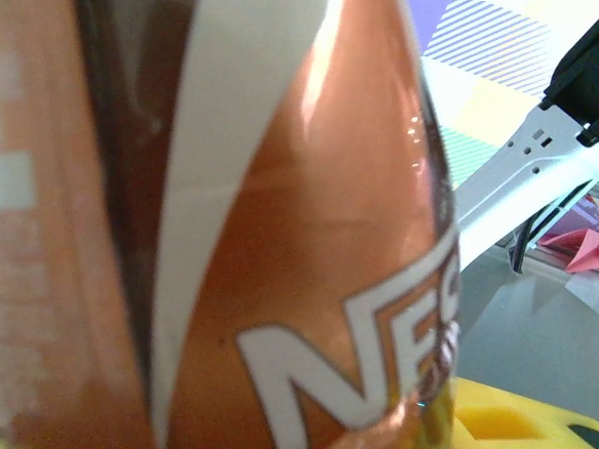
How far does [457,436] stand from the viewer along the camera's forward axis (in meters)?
0.061

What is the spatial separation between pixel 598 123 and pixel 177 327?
0.351 m

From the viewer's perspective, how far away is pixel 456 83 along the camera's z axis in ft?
1.980

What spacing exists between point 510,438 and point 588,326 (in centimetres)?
74.9

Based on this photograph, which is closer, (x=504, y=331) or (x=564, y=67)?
(x=564, y=67)

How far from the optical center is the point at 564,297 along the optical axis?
0.691 metres

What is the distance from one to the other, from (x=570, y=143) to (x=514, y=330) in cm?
39.0

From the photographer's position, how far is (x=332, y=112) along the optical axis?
49 millimetres

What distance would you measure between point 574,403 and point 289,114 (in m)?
0.671

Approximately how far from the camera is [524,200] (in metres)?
0.336

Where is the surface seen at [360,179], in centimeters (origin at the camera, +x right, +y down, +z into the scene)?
(0.8, -0.6, 5.1)

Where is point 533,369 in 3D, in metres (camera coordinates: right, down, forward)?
(0.327, 0.203, 0.566)

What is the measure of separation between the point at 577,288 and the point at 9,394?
2.789 feet

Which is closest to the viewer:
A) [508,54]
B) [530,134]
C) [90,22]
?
[90,22]

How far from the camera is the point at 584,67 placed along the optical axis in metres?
0.312

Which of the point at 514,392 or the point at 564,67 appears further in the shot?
the point at 514,392

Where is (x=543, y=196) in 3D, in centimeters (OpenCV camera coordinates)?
(19.8, -2.3, 33.3)

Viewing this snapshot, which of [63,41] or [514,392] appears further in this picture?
[514,392]

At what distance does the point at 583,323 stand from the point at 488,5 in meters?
0.509

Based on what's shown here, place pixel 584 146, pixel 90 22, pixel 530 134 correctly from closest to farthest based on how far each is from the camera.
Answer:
pixel 90 22
pixel 584 146
pixel 530 134

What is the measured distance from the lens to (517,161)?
336 millimetres

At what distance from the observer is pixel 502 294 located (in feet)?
2.148

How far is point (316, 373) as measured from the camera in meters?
0.049
